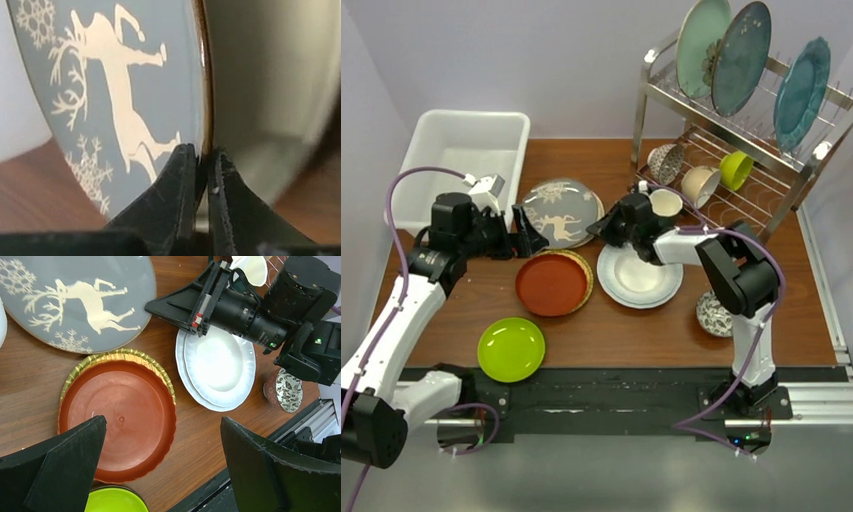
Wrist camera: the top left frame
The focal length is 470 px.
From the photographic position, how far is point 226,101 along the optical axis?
0.18 meters

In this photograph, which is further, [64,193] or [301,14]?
[64,193]

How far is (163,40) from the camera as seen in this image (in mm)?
171

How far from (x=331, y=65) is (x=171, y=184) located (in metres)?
0.07

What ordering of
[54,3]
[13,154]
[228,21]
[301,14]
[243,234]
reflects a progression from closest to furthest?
[243,234] < [301,14] < [228,21] < [54,3] < [13,154]

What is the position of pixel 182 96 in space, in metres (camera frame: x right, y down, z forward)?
(0.005, -0.012, 0.171)

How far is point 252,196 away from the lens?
0.326ft

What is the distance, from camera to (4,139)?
1.009ft

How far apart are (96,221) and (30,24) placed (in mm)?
143

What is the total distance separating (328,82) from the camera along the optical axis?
0.471 ft

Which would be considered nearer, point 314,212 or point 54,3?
point 314,212

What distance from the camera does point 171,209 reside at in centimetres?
9.4

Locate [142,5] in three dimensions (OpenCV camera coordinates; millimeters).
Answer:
(-11, -47, 177)

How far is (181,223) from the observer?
0.09 meters

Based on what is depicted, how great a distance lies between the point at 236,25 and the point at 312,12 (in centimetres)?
3.4

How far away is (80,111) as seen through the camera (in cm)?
25.1

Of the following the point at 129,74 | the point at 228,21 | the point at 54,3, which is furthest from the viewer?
the point at 54,3

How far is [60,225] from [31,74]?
0.520ft

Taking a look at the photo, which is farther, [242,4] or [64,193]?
[64,193]

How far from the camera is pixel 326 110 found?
14.8cm

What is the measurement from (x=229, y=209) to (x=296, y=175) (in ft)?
0.26

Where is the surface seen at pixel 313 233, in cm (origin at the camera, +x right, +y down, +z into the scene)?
(5.2, 3.8, 16.7)

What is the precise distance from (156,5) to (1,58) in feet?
0.53
